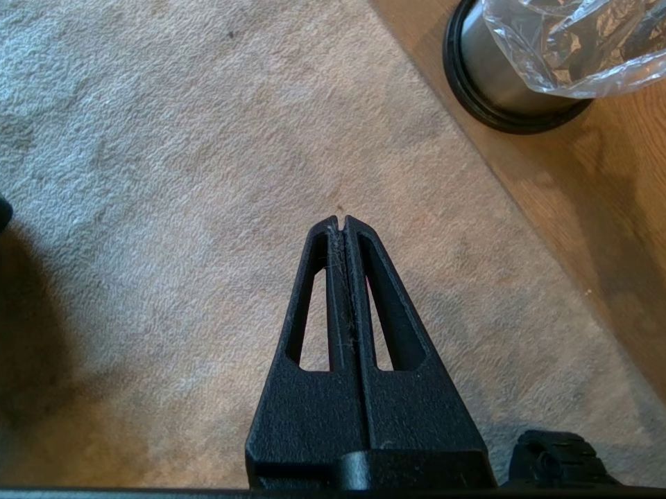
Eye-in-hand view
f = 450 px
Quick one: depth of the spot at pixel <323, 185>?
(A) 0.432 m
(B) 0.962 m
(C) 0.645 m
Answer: C
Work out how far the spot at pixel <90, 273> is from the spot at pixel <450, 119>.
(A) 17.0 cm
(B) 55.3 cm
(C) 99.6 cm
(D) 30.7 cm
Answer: B
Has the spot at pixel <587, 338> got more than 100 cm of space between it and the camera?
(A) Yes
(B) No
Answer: B
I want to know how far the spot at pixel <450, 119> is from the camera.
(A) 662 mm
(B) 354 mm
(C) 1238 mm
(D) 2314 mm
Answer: A
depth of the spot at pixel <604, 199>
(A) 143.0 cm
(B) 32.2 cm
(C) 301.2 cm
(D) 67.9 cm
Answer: D
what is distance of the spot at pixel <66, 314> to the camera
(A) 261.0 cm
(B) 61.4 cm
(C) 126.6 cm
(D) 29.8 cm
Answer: B
